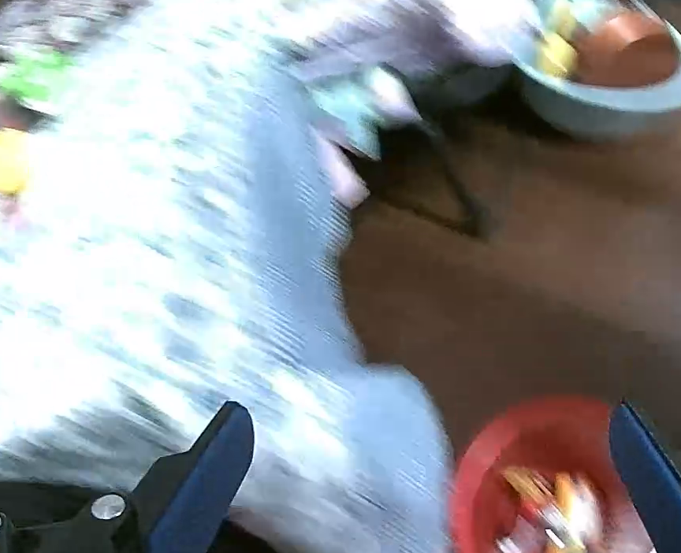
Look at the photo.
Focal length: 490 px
pixel of the pale blue basin	(604, 114)
